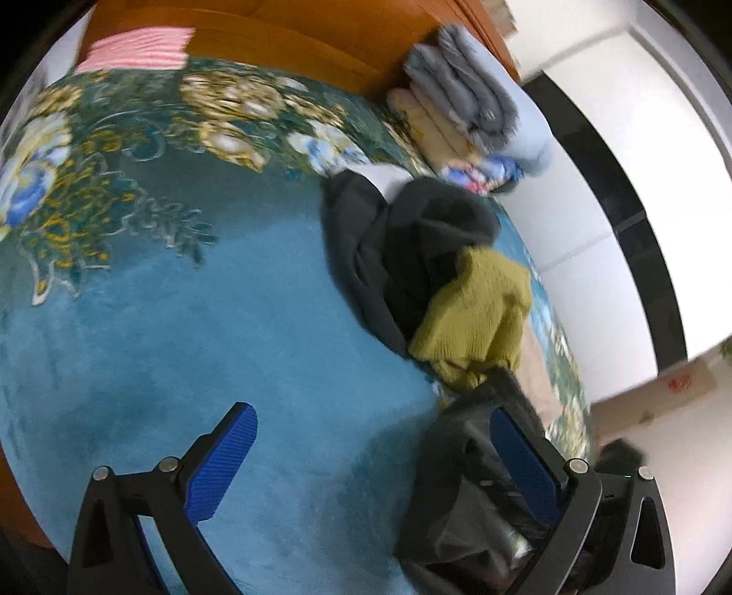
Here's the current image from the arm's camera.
Could you check which is nearer to the camera, the spot at pixel (203, 370) or the spot at pixel (582, 217)?
The spot at pixel (203, 370).
Guess how far the spot at pixel (241, 449) is from the lens.
Approximately 9.3 centimetres.
Out of the spot at pixel (133, 300) and the spot at pixel (581, 305), which one is the farther away?
The spot at pixel (581, 305).
Could you work out the distance between the spot at pixel (581, 305) and the spot at pixel (244, 539)?
Approximately 193.8 centimetres.
What is the distance between the spot at pixel (241, 449) and the spot at pixel (133, 300), measured point to point?
Approximately 18.1 centimetres.
Kindly provide the distance between the spot at pixel (582, 217) and the spot at pixel (535, 289).
Approximately 73.3 centimetres.
Is it the spot at pixel (244, 539) or the spot at pixel (535, 289) that's closer to the camera?
The spot at pixel (244, 539).
